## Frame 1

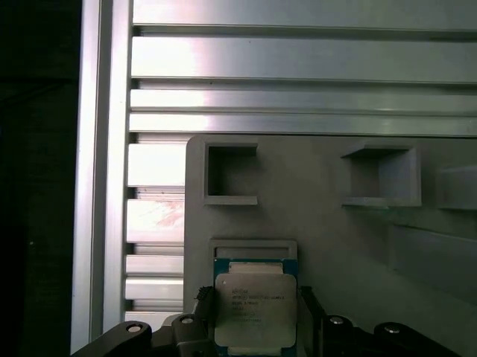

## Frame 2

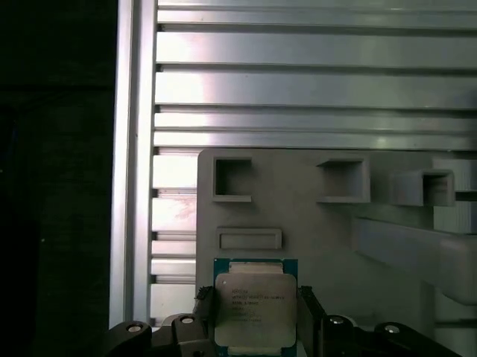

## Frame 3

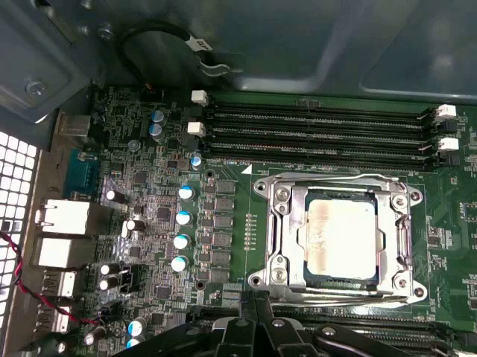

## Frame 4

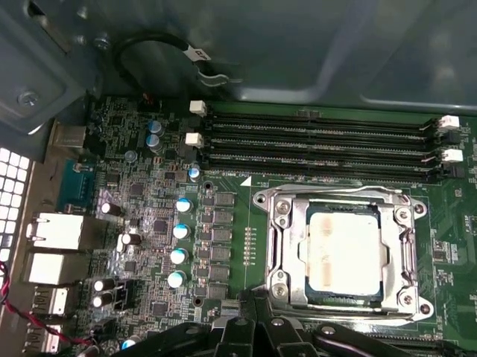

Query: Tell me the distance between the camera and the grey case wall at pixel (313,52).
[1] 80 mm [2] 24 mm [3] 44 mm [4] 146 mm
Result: [4]
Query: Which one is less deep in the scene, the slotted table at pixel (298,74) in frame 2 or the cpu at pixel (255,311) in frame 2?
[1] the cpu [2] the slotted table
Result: [1]
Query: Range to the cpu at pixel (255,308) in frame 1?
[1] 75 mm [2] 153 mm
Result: [2]
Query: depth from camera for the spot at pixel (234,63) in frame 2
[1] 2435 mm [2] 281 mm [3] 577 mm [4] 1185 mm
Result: [2]
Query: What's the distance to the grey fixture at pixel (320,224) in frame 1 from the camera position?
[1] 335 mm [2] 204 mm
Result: [2]
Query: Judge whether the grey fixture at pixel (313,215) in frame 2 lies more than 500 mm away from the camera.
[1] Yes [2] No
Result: [2]
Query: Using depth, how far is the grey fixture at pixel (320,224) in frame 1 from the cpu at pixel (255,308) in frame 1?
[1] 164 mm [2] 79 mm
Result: [2]
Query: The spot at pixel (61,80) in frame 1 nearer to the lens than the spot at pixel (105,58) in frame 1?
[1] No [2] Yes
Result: [1]
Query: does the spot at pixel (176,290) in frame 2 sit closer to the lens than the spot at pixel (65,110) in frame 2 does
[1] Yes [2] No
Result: [1]
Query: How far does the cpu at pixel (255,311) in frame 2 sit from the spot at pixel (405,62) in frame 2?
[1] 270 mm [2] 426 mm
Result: [1]
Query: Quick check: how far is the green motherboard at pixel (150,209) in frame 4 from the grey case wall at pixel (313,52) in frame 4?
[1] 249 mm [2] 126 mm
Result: [2]
